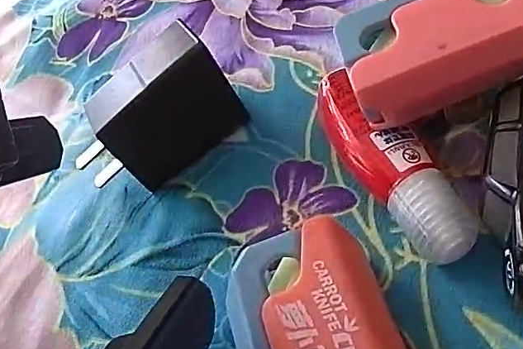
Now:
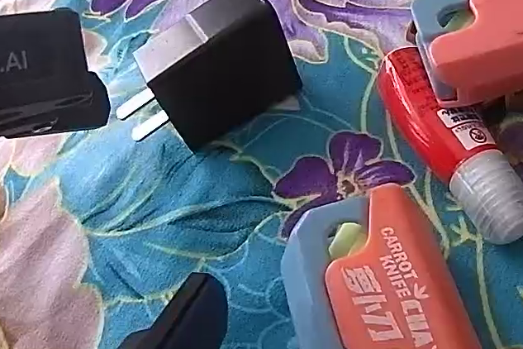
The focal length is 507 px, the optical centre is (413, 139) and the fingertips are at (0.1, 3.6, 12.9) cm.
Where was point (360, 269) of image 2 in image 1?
[293, 304]
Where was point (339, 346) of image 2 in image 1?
out of view
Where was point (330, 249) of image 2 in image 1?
[269, 284]
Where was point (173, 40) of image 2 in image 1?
[119, 87]
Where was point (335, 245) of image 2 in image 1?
[275, 279]
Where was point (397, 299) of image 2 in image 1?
[328, 332]
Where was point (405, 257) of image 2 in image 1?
[335, 290]
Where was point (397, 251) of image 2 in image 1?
[328, 284]
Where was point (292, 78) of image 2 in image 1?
[238, 110]
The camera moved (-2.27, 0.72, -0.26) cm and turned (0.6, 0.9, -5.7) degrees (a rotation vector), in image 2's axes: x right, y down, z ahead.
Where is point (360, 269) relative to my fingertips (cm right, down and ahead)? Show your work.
Same point in image 1: (293, 304)
Lens distortion: significant, but it mostly cancels in the depth
Without the rotation = (293, 304) rotated by (-0.6, -0.9, 5.7) degrees = (268, 297)
Shift in x = 268 - 360 = -92 px
Pixels from centre = 268 - 413 = -145 px
Depth = (focal length * move right - pixels from centre * move ahead) / shift = (507 * (-2.27) - (-145) * (-0.26)) / (-92) = (-1150.89 - 37.7) / (-92) = -1188.59 / (-92) = 12.9 cm
Right of the camera = (x - centre x) * depth / focal length = (360 - 413) * 12.9 / 507 = -1.3 cm
Down from the camera = (y - centre y) * depth / focal length = (269 - 139) * 12.9 / 507 = 3.3 cm
From the fingertips = (right, down, depth) - fingertips = (-1.3, 3.3, 12.9) - (0.1, 3.6, 12.9) = (-1.4, -0.3, 0.0) cm
Would the fingertips close on that exact spot? yes
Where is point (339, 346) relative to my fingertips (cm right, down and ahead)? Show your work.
Same point in image 1: out of view, so can't triangulate
Depth ~ 11.0 cm
Right of the camera ~ -1.7 cm
Down from the camera ~ 4.8 cm
From the fingertips = (right, down, depth) - fingertips = (-1.7, 4.8, 11.0) - (0.1, 3.6, 12.9) = (-1.8, 1.2, -1.9) cm
Would the fingertips close on that exact spot? yes
